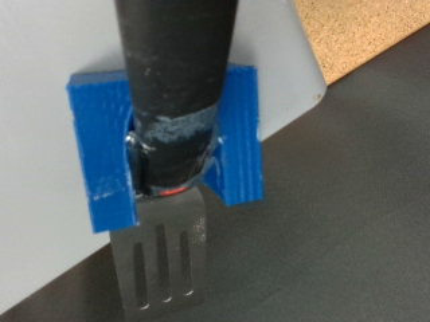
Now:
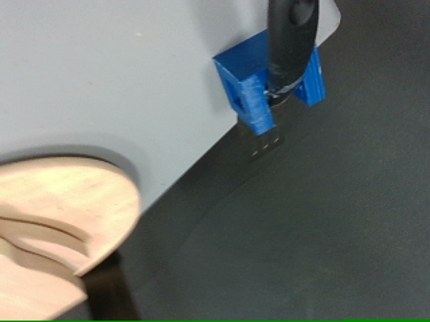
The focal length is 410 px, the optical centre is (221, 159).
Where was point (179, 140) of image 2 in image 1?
[2, 234]
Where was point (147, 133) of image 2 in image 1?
out of view
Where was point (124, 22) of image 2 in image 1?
out of view
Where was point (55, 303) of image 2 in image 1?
out of view
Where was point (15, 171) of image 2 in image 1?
out of view
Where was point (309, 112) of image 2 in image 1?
[285, 255]
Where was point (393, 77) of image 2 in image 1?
[407, 225]
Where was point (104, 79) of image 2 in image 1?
out of view
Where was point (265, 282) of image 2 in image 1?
out of view
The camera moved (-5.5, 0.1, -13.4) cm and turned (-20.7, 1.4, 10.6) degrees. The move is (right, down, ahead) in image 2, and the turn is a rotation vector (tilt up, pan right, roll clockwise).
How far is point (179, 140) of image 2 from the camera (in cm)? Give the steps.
In image 1: (2, 234)
Lens distortion: small
Without the rotation = (2, 234) rotated by (20.7, -1.4, -10.6) degrees = (-3, 125)
Shift in x = -3 - 179 = -182 px
Pixels from centre = -3 - 221 = -224 px
Depth = (focal length · move right - pixels from centre · move ahead) / shift = (410 · (-5.5) - (-224) · (-13.4)) / (-182) = (-2255 - 3001.6) / (-182) = -5256.6 / (-182) = 28.9 cm
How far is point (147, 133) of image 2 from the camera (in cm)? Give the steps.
In image 1: out of view, so can't triangulate
Depth by eye ≈ 27.2 cm
